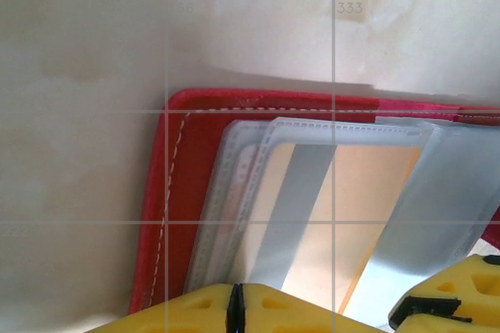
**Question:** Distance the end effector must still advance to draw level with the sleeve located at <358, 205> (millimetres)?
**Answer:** Looks like 21 mm.

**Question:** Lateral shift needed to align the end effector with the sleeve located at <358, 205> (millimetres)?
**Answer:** Something like 34 mm right.

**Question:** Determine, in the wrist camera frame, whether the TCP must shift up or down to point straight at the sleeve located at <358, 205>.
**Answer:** Go up.

